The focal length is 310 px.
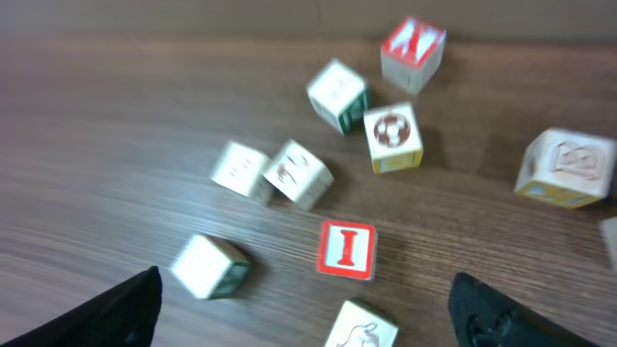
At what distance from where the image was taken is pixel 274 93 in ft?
0.873

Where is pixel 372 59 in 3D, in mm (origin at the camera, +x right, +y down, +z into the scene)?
(54, -91, 251)

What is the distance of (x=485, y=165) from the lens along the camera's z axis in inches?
7.97

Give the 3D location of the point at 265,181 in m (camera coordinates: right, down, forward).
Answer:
(-0.028, 0.006, 0.219)

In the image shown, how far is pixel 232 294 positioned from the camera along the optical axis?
0.720 feet

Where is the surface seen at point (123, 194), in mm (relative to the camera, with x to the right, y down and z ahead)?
(-160, 19, 274)

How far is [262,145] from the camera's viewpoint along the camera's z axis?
0.829 feet

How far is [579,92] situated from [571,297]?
0.423 feet

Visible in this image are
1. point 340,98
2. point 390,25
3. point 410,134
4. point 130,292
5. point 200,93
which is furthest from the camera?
point 200,93

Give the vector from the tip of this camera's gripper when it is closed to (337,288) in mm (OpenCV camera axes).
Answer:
(21, 40, 107)

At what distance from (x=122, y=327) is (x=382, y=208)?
167 mm

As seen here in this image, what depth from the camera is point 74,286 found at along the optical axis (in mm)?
256

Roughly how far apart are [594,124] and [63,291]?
407 millimetres

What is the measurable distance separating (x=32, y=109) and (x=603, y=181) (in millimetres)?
500

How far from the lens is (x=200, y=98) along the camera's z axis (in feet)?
0.941

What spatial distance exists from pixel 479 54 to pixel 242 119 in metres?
0.190

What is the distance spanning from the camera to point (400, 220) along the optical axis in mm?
206

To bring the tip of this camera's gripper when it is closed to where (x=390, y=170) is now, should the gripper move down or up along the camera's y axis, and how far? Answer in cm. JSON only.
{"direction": "up", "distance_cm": 3.7}

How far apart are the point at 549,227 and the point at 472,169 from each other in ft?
0.174

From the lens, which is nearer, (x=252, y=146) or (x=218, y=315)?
(x=218, y=315)

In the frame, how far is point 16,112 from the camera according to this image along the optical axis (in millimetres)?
352

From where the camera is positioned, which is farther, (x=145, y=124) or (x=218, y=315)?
(x=145, y=124)

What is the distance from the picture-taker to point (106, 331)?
70 millimetres

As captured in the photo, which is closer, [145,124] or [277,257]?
[277,257]

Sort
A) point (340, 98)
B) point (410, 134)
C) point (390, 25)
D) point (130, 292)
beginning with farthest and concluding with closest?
point (390, 25), point (340, 98), point (410, 134), point (130, 292)

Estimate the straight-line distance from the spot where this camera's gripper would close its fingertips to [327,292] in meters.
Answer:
0.118

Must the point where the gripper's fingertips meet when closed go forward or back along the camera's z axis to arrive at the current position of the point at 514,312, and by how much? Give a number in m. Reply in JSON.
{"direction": "back", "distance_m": 0.027}
